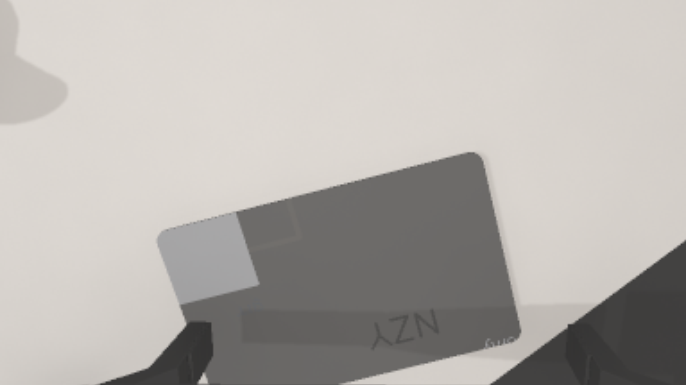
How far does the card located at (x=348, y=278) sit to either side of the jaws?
left: 0.011 m
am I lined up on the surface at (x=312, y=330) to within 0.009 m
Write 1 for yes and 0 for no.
0
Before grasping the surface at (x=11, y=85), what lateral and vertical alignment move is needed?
left: 0.091 m, then up: 0.063 m
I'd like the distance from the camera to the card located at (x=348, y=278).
approx. 0.154 m
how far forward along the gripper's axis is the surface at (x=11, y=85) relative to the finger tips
approx. 0.008 m
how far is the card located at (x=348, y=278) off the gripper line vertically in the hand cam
up: 0.013 m
